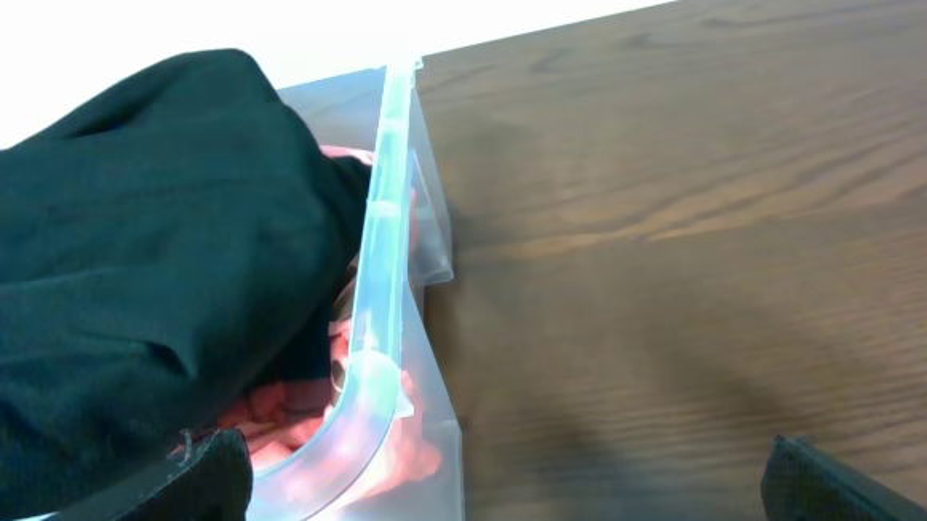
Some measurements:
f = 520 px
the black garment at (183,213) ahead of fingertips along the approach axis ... 10.2 centimeters
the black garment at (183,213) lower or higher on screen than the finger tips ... Higher
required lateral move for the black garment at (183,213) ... Left
